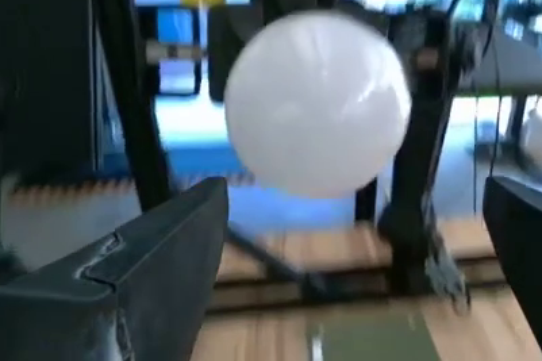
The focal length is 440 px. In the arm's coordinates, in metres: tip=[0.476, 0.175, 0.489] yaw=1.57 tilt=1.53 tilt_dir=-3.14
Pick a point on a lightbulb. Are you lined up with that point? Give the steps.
Lightbulb: at (316, 89)
Where the gripper would land if it went straight down: below the picture
Gap right in the picture ~ -0.010 m
Gap up in the picture ~ 0.023 m
Picture right, in the arm's axes = (cos(yaw), sin(yaw)) = (cos(1.57), sin(1.57)) = (0.001, 1.000)
Picture up, in the arm's axes = (-sin(yaw), cos(yaw)) = (-1.000, 0.001)
Move = gap right * picture right + gap up * picture up = -0.010 * (0.001, 1.000) + 0.023 * (-1.000, 0.001) = (-0.023, -0.010) m
Goal = tip + move = (0.476, 0.175) + (-0.023, -0.010) = (0.453, 0.165) m
Distance to move = sqrt((-0.023)**2 + (-0.010)**2) = 0.025 m
Lined up (within 0.02 m)? 0.025 >= 0.02, so no
